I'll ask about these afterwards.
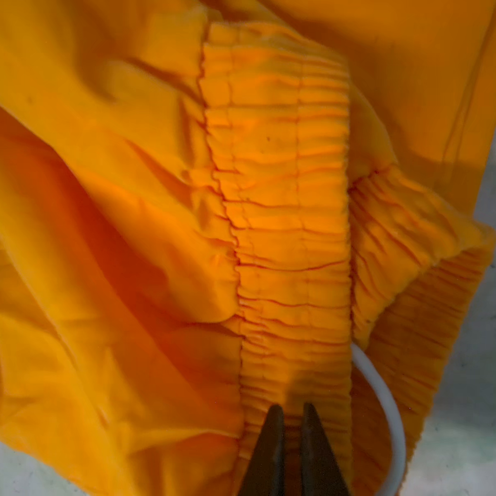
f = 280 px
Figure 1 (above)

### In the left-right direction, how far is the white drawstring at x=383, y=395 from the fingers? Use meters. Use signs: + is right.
0.03

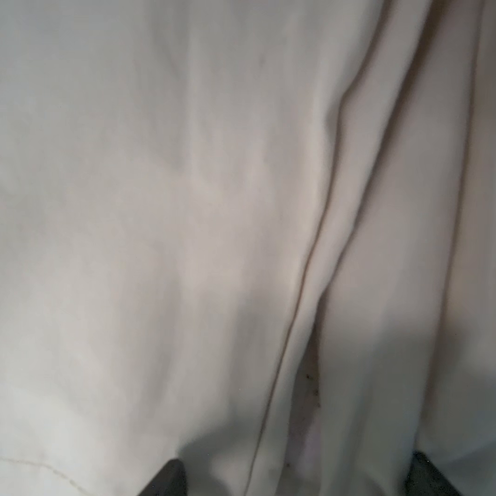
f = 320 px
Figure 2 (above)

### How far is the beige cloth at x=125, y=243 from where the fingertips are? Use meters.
0.08

